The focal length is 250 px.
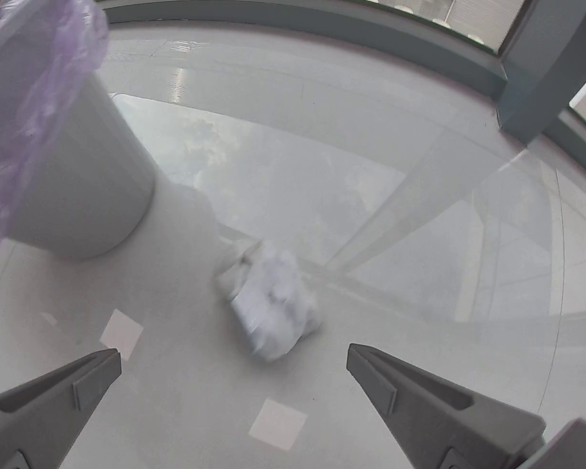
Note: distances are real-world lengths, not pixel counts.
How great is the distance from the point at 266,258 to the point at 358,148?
0.625 ft

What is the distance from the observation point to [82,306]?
0.226 metres

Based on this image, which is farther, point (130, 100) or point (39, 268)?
point (130, 100)

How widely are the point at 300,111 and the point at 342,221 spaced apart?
6.46 inches

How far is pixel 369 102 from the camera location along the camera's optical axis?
334 millimetres

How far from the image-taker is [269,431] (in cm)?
20.7

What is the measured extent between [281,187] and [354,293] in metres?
0.140

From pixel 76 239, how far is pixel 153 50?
0.435 m

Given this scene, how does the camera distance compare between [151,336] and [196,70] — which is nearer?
[151,336]

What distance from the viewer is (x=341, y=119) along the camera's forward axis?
32.1 cm

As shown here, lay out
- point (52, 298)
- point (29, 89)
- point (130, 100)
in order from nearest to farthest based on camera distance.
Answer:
point (29, 89), point (52, 298), point (130, 100)

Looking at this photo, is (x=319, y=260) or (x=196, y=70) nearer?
(x=319, y=260)

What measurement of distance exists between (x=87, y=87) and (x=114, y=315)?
235 mm

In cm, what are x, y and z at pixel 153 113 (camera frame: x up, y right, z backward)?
(19.0, -20.7, -32.0)

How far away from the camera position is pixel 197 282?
0.247m

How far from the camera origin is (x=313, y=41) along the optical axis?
0.379 metres

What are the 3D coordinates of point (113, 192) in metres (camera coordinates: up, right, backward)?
(0.040, -0.165, -0.191)

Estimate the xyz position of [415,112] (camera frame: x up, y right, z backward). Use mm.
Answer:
(172, 184, -333)

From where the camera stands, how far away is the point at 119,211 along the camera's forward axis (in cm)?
21.2

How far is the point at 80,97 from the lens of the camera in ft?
0.374

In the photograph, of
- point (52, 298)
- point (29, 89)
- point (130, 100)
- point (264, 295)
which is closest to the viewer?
point (29, 89)

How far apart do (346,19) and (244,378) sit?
0.532 m

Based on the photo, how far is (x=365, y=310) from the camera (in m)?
0.248
